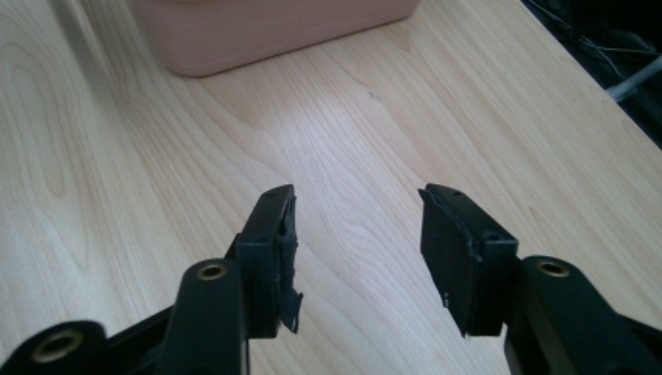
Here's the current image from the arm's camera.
Query: Can you tell if pixel (99, 141) is closer to the camera than pixel (561, 235)?
1: Yes
2: No
Result: 1
Query: 130 mm — is pixel (525, 171) closer than that to the camera?
1: No
2: Yes
Result: 1
Query: Which of pixel (459, 289) or pixel (484, 57) is the shorter distance from the camera?
1: pixel (459, 289)
2: pixel (484, 57)
Result: 1
Query: What's the depth to pixel (336, 158)?
1: 1578 mm
2: 467 mm
3: 858 mm
4: 254 mm
Result: 4
Query: What's the depth to pixel (437, 267)?
1: 463 mm
2: 153 mm
3: 88 mm
4: 266 mm
Result: 3
